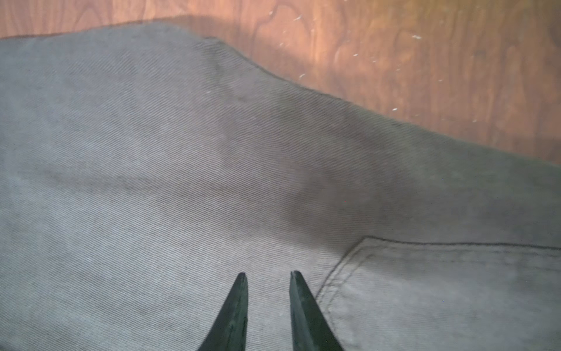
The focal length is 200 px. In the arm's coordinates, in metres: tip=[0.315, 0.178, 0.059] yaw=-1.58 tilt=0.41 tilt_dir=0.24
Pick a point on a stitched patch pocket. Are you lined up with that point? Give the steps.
Stitched patch pocket: pixel (440, 288)
Going straight down, the gripper lands at: (274, 244)
Error right in the image ≈ 0.104 m
Error up in the image ≈ -0.020 m
Image right, in the arm's axes = (cos(yaw), sin(yaw)) = (cos(-1.58), sin(-1.58)) = (-0.009, -1.000)
Image up, in the arm's axes = (-sin(yaw), cos(yaw)) = (1.000, -0.009)
Move = error right * image right + error up * image up = 0.104 * (-0.009, -1.000) + (-0.020) * (1.000, -0.009) = (-0.021, -0.104) m
Goal = tip + move = (0.315, 0.178) + (-0.021, -0.104) = (0.294, 0.074) m
Length of the move = sqrt((-0.021)^2 + (-0.104)^2) = 0.106 m
Lined up (within 0.02 m)? 0.106 >= 0.02, so no
